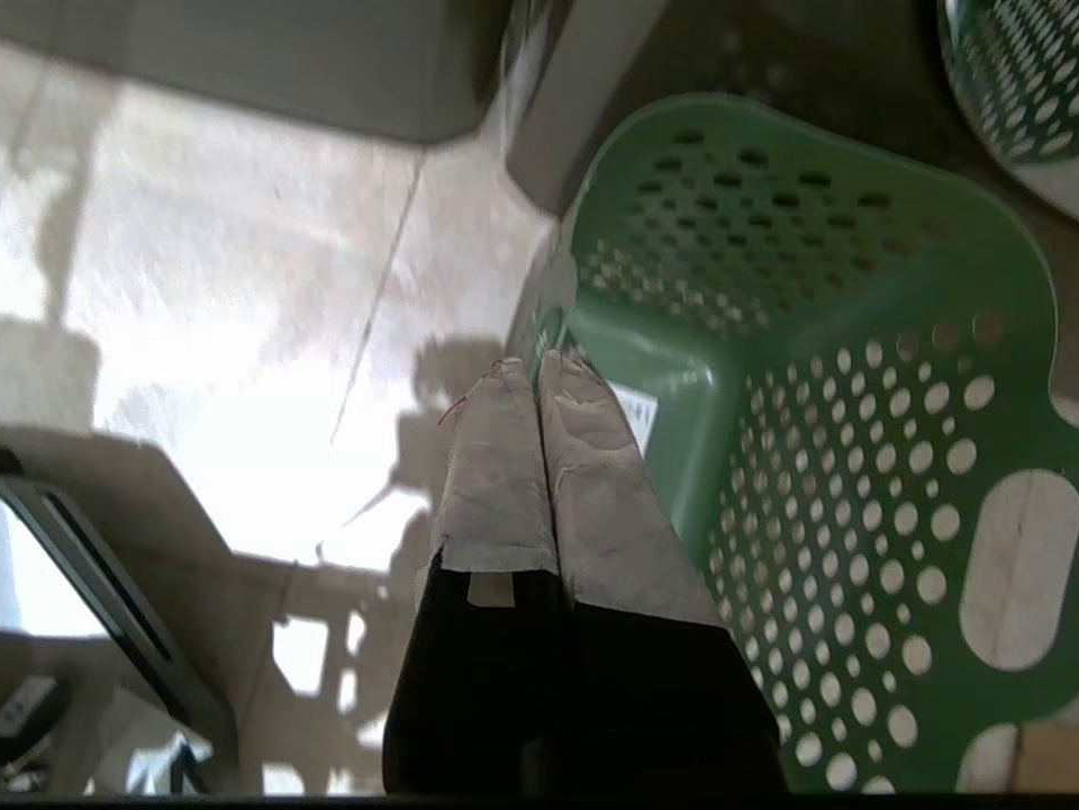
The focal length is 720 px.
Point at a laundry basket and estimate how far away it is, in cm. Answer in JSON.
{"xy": [799, 288], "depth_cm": 52.7}
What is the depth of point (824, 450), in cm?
54.1
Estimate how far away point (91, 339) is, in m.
0.63
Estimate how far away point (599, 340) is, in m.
0.68
